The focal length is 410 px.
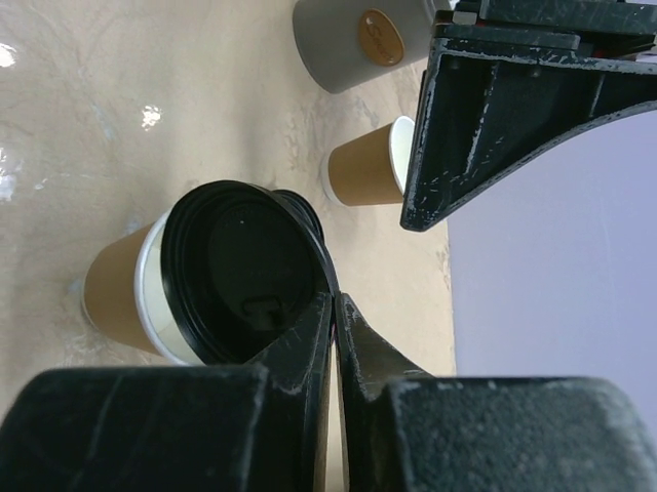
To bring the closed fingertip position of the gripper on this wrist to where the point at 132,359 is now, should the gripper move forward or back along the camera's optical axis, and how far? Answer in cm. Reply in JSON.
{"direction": "forward", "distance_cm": 9.9}

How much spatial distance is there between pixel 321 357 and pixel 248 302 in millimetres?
87

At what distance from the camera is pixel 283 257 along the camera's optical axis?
0.161 m

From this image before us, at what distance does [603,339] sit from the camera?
570mm

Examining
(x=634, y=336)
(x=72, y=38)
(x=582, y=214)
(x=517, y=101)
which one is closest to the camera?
(x=517, y=101)

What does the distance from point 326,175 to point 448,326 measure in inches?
14.92

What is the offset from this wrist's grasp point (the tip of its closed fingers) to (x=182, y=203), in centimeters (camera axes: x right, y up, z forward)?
(-6.0, 3.7, 1.1)

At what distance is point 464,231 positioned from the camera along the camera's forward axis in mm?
701

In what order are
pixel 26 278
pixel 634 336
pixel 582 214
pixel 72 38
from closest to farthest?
pixel 26 278 < pixel 72 38 < pixel 634 336 < pixel 582 214

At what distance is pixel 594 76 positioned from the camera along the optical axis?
147mm

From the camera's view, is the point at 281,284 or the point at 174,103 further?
the point at 174,103

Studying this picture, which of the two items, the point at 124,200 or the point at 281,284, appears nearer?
the point at 281,284

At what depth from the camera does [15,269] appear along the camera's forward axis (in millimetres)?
204

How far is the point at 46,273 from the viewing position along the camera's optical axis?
21.5cm

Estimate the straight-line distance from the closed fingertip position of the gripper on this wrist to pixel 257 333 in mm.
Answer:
39

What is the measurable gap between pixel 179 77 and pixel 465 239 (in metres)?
0.538

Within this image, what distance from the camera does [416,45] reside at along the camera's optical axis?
0.375 meters

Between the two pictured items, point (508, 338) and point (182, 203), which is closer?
point (182, 203)

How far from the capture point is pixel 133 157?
0.262 metres

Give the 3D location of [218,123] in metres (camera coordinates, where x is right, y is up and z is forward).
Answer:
(-0.095, 0.103, 0.321)

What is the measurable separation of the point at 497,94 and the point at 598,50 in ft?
0.170

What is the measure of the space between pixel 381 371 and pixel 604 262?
2.063 feet

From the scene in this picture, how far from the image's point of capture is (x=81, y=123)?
23.7 centimetres

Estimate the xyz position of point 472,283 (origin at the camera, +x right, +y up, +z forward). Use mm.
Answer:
(231, -53, 685)

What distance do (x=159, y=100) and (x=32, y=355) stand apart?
0.179m

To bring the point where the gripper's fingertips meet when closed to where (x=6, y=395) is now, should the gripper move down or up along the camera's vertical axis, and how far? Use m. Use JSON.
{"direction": "down", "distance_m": 0.053}

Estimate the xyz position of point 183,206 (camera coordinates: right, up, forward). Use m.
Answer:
(-0.061, 0.018, 0.161)
